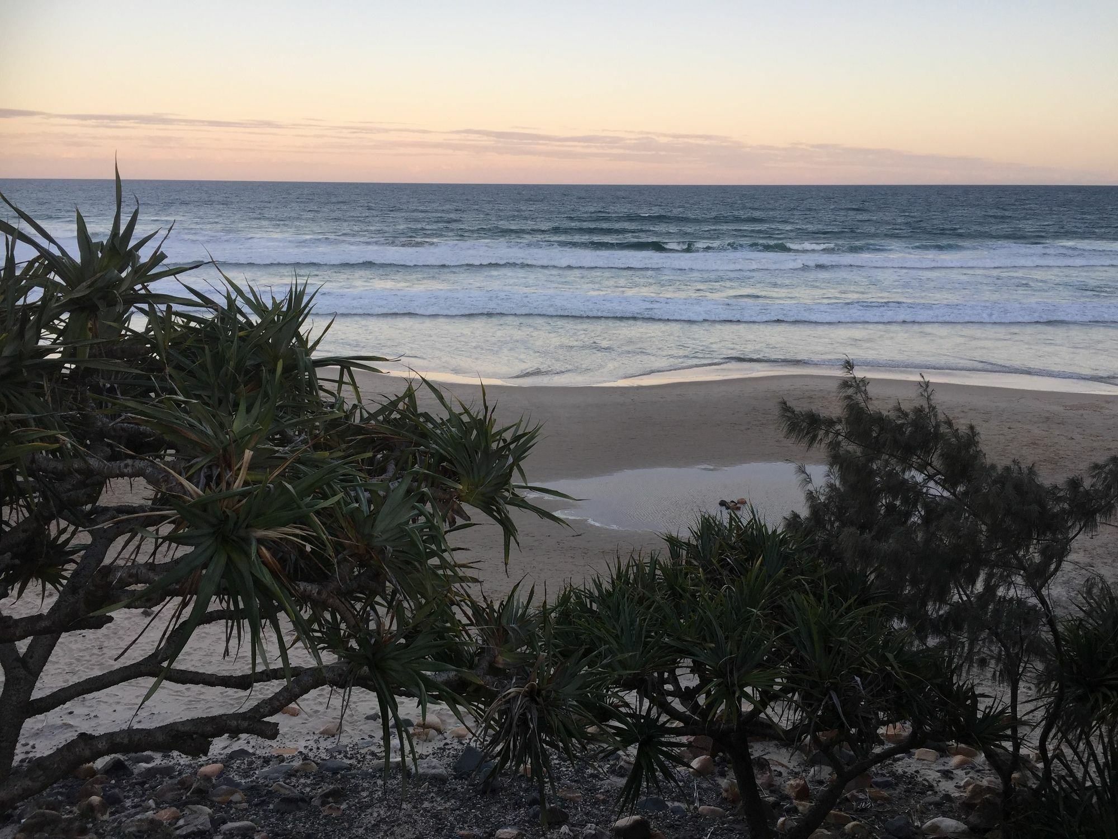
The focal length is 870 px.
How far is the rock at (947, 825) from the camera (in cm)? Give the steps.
Edge pixels: (921, 827), (967, 827)
Physical size ≈ 22.1 cm
Apparent size = 967 - 921 = 46 px
Distance = focal length × physical size / apparent size = 870 × 22.1 / 46 = 418.0 cm
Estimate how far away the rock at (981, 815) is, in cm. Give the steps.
Edge pixels: (998, 795), (971, 830)
Physical size ≈ 20.6 cm
Apparent size = √((998 - 971)² + (830 - 795)²) = 44 px
Distance = focal length × physical size / apparent size = 870 × 20.6 / 44 = 407.3 cm
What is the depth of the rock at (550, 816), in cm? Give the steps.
Edge pixels: (528, 815), (568, 814)
Physical size ≈ 19.3 cm
Apparent size = √((568 - 528)² + (815 - 814)²) = 40 px
Distance = focal length × physical size / apparent size = 870 × 19.3 / 40 = 419.8 cm
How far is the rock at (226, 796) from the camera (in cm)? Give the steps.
Edge pixels: (208, 795), (244, 795)
Physical size ≈ 17.9 cm
Apparent size = 244 - 208 = 36 px
Distance = focal length × physical size / apparent size = 870 × 17.9 / 36 = 432.6 cm
